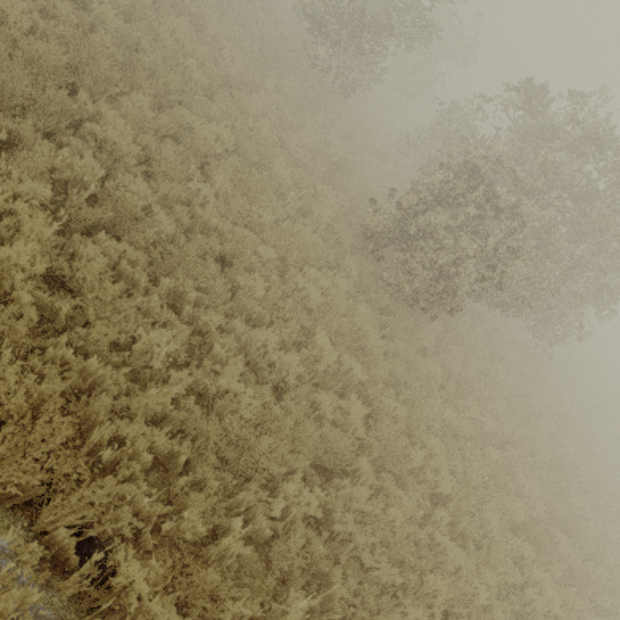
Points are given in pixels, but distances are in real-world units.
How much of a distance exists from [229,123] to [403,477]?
28.1 ft

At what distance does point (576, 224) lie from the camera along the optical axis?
13.8 m

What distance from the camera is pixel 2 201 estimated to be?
5495mm

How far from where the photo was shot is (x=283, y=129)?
1404 cm

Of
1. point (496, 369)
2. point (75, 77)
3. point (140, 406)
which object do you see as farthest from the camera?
point (496, 369)

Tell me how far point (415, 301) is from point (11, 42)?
8.58 meters

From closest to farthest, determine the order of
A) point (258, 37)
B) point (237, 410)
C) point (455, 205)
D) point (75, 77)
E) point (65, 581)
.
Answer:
point (65, 581), point (237, 410), point (75, 77), point (455, 205), point (258, 37)

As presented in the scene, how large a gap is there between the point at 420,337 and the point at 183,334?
23.1 feet

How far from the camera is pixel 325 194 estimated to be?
12.9 meters

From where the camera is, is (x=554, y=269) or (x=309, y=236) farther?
(x=554, y=269)

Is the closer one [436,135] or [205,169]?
[205,169]

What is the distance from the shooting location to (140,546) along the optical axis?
4.62m

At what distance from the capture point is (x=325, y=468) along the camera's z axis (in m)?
7.04

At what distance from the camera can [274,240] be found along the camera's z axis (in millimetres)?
9253

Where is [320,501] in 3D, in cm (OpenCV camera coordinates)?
(15, 242, 622)

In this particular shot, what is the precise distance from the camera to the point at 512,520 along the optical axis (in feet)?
30.5

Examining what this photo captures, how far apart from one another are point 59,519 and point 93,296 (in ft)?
8.04

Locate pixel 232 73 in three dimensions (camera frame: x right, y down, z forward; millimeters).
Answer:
(-1834, -5894, 13937)

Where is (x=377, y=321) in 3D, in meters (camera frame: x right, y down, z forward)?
(1.40, 0.26, 10.14)

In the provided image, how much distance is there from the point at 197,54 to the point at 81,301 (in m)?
8.92

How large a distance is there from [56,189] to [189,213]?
1.97 metres

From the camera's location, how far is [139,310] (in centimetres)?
643

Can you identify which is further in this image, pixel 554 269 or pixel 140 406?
pixel 554 269
